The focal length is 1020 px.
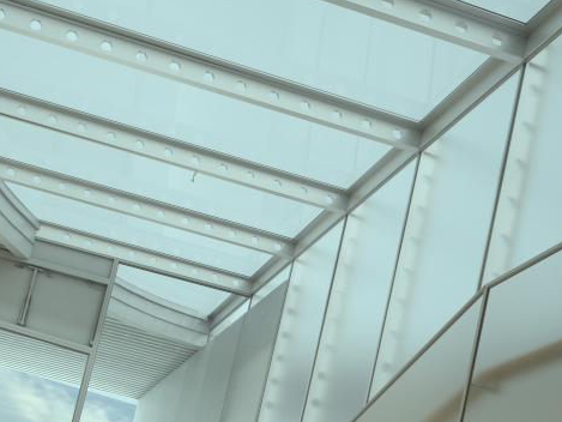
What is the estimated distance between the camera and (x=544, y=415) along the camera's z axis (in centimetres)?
316

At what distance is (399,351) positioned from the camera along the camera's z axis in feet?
28.6

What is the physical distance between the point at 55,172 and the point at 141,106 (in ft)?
7.41

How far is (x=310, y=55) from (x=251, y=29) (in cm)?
57

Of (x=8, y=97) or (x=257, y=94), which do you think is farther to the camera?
(x=8, y=97)

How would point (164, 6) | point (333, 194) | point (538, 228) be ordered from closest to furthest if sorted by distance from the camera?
point (538, 228)
point (164, 6)
point (333, 194)

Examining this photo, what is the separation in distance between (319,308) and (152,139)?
2.47 metres

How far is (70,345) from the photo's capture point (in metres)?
13.4

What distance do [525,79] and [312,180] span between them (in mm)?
3464

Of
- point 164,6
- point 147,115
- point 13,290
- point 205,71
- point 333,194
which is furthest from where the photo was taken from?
point 13,290

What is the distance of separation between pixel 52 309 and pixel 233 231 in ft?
8.73

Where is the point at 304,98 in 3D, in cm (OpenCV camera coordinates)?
(20, -93, 981)

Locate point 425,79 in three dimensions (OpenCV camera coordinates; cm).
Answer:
(120, -102, 938)

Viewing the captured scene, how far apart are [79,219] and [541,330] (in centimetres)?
1080

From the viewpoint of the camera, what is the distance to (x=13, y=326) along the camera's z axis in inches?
523

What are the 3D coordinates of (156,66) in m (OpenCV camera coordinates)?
(-1.08, -1.17, 9.43)

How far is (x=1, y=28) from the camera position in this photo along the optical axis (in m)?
9.13

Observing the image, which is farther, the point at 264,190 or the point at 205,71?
the point at 264,190

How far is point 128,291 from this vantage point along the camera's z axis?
552 inches

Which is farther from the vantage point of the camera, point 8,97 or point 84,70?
point 8,97

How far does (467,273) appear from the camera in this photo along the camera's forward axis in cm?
803

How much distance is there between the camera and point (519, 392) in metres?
3.36

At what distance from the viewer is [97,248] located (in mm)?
14068
